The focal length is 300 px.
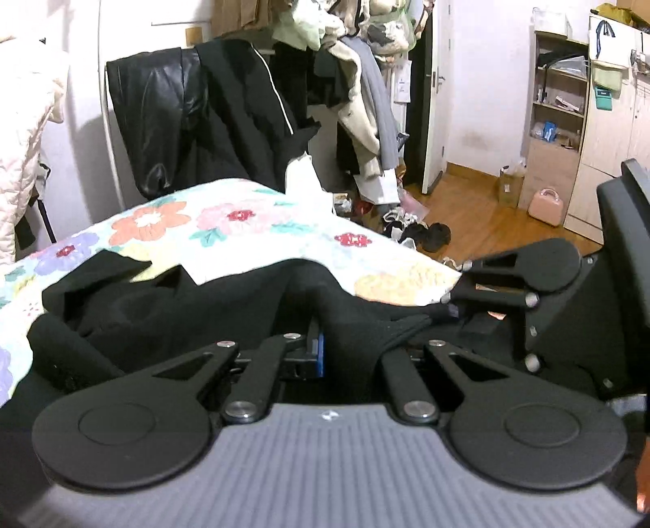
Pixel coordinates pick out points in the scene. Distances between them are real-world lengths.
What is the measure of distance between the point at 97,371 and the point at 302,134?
0.919 meters

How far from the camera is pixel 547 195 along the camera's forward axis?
75.63 inches

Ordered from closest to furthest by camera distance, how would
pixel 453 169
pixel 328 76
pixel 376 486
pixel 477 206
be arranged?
1. pixel 376 486
2. pixel 328 76
3. pixel 477 206
4. pixel 453 169

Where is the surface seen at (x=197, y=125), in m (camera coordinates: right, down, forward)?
(-0.391, -0.401, 0.785)

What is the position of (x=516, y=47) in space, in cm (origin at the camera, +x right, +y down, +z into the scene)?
(156.0, -176.8, 169.9)

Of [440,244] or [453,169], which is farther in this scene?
[453,169]

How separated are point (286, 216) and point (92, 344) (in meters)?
0.366

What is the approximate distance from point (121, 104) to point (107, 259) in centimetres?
55.8

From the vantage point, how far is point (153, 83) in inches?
25.35

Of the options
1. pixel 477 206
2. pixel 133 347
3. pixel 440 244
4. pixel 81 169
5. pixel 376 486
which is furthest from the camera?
pixel 477 206

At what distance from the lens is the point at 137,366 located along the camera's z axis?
0.614 ft

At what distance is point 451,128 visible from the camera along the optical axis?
2.511 meters

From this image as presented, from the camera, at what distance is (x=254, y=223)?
0.480m

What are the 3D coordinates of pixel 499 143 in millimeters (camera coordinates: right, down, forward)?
(1524, -1039, 2281)

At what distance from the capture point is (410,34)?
3.900ft

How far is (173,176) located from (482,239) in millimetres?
1721

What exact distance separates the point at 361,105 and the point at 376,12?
1.680 ft

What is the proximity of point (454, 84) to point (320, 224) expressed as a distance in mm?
2617

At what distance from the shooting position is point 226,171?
0.834 m

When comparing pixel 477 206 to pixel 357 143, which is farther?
pixel 477 206

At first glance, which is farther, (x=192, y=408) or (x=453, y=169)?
(x=453, y=169)

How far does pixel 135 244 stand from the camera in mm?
423

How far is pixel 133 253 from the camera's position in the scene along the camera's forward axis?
15.85 inches
